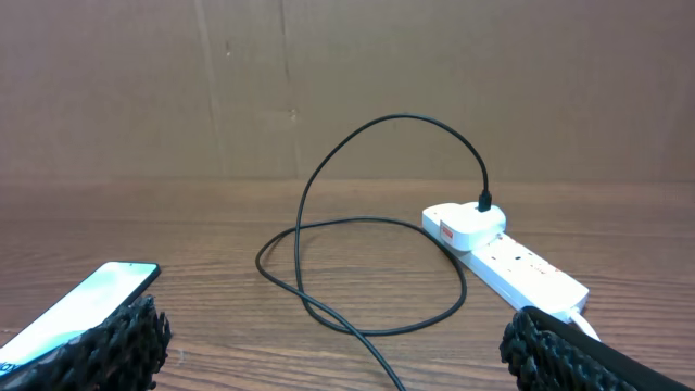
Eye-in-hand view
Q: Looking at the image, are the gripper's fingertips to the left or to the right of the power strip?
A: Left
Q: relative to the phone, is the power strip left or right in the picture?
A: Right
Q: Along the gripper's pointing axis, does a displacement of 20 inches bring the fingertips beyond the plane level with the phone? Return a boolean.
A: True
Q: If we drive the gripper forward 3.4 inches, do the fingertips go past the point where they'd be even with the power strip? Return a boolean.
A: False
